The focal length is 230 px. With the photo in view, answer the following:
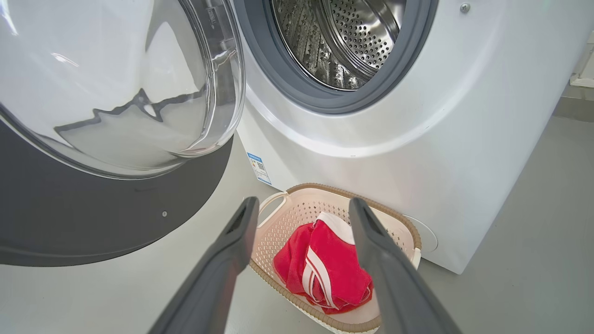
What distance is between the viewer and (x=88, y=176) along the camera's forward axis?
0.734 feet

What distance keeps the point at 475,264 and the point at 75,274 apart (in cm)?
102.4

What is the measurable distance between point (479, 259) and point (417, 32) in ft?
1.426

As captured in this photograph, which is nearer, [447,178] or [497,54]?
[497,54]

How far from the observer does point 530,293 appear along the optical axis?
36.3 cm

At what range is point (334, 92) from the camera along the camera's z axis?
41.0 centimetres

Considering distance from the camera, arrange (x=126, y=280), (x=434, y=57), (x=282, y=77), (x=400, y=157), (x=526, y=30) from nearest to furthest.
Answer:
(x=526, y=30)
(x=434, y=57)
(x=400, y=157)
(x=282, y=77)
(x=126, y=280)

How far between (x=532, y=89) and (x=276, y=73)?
37.2 centimetres

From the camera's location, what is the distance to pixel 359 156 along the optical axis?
0.402 m

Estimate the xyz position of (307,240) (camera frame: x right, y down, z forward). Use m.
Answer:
(0.024, 0.128, 0.396)

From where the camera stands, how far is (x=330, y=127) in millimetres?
432

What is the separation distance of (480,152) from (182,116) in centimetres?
34.9

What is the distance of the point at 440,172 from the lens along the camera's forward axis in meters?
0.315

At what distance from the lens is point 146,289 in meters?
0.559

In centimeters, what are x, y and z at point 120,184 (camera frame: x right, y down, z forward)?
(-19.5, 2.0, 25.3)

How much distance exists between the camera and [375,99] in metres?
0.341

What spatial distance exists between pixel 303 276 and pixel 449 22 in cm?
40.0

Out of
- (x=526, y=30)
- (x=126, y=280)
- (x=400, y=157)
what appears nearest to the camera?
(x=526, y=30)

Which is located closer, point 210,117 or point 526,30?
point 526,30

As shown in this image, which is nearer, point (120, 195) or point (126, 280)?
point (120, 195)

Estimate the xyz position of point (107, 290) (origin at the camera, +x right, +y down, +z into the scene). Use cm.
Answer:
(-49.3, 32.7, 58.3)

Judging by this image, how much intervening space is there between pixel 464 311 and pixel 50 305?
0.982 metres

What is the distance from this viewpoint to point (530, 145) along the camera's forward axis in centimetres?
22.7
